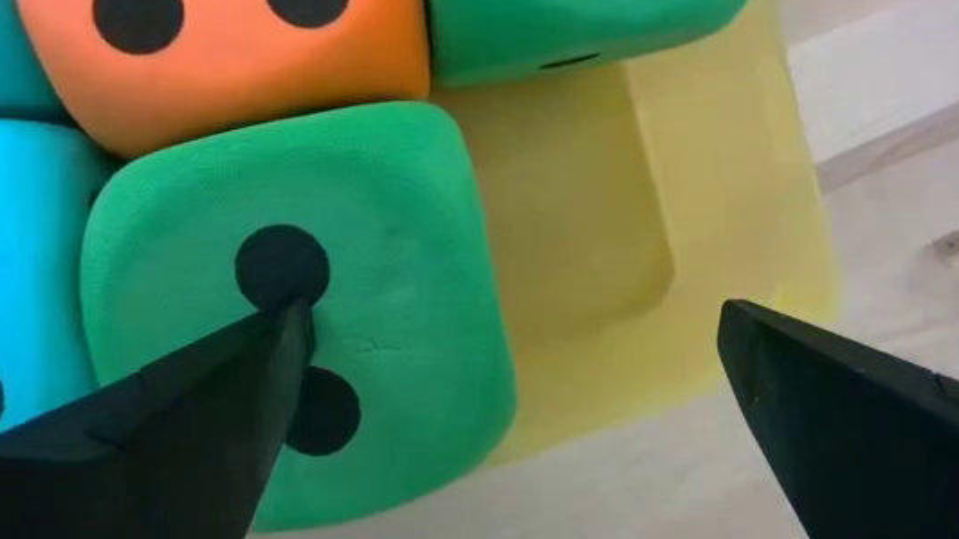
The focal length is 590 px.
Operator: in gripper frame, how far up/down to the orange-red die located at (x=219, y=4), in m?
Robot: up 0.056
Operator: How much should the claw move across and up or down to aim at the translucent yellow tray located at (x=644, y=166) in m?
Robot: right 0.052 and up 0.004
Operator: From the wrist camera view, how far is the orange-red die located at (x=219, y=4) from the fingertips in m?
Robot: 0.080
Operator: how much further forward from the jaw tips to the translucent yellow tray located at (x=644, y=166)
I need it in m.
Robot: 0.097
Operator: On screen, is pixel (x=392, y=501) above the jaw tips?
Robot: no
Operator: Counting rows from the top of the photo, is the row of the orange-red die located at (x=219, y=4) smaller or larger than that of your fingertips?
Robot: smaller
